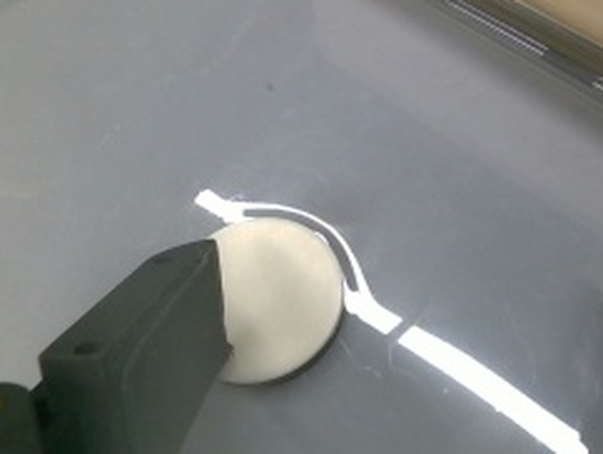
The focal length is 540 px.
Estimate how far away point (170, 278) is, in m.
0.072
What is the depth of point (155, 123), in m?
0.138
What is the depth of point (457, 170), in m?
0.127
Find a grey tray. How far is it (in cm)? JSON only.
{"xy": [556, 98], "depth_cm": 13.5}
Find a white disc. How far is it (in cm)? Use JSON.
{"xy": [275, 300], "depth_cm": 10.9}
